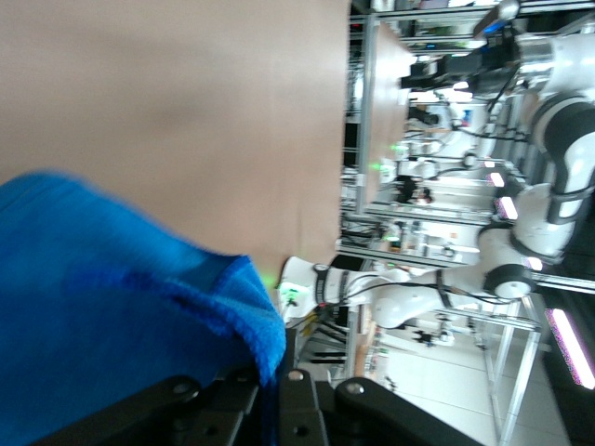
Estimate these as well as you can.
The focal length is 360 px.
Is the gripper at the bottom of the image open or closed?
The gripper appears to be closed.

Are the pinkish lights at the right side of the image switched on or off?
Switched on

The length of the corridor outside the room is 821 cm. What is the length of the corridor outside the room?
The corridor outside the room is 821 cm long.

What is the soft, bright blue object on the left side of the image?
A cloth or towel

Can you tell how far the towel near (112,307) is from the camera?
The camera is 18.1 cm from the towel near (112,307).

